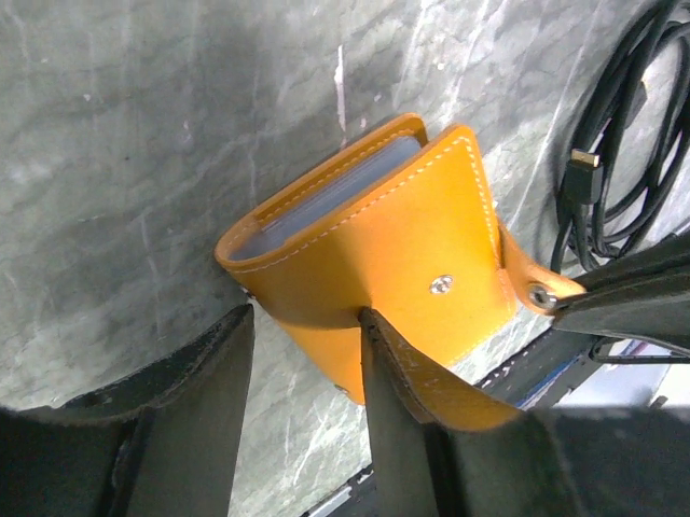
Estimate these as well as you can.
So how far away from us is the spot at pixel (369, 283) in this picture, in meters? ~0.143 meters.
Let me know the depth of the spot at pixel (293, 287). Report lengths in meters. ~0.135 meters.
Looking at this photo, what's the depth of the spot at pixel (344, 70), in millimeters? ~137 millimeters.
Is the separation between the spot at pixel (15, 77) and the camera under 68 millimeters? No.
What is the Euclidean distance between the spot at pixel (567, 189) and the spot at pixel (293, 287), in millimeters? ~162 millimeters.
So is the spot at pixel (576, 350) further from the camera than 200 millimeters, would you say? Yes.
